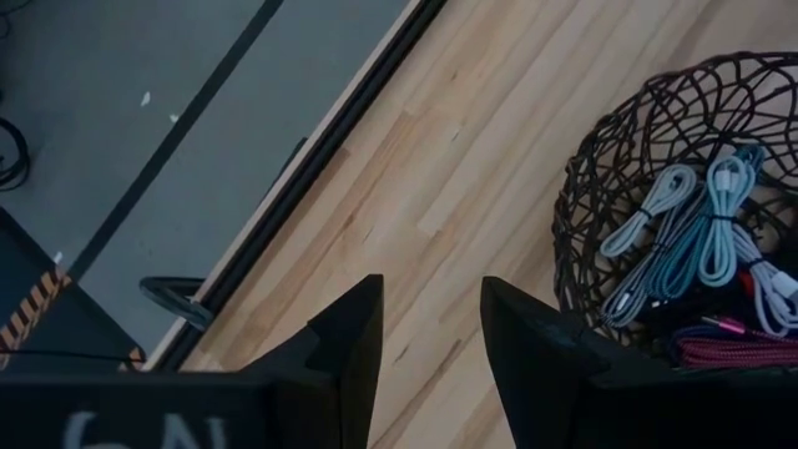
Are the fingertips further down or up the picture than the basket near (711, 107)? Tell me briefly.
The fingertips are further down in the picture.

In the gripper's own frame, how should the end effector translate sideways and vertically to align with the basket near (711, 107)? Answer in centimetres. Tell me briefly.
Move the gripper 29.9 cm right and 3.3 cm up.

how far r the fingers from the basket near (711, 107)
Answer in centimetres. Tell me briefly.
Approximately 44.2 cm.

